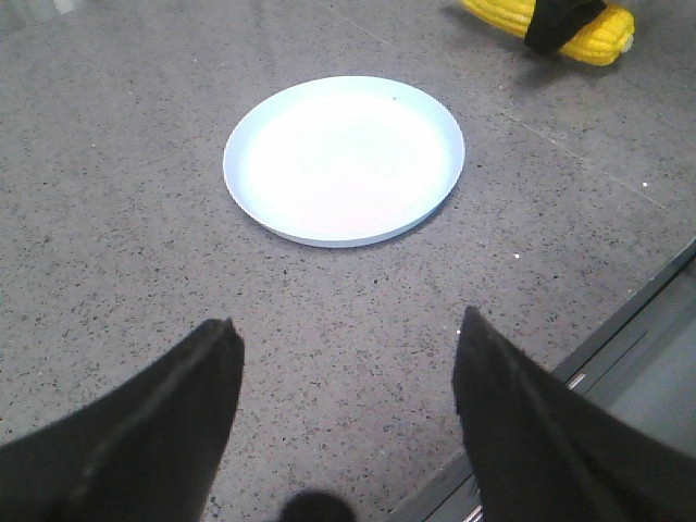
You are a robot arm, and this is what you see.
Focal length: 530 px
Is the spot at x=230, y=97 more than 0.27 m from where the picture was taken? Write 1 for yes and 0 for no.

1

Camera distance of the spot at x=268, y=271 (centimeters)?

Roughly 36.1 cm.

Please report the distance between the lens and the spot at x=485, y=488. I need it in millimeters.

That's 100 mm.

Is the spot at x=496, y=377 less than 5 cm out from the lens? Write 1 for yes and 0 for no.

0

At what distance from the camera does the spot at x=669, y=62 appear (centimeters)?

Maybe 46.2 cm.

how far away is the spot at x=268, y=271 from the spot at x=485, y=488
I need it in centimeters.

Best guess: 27.3 cm.

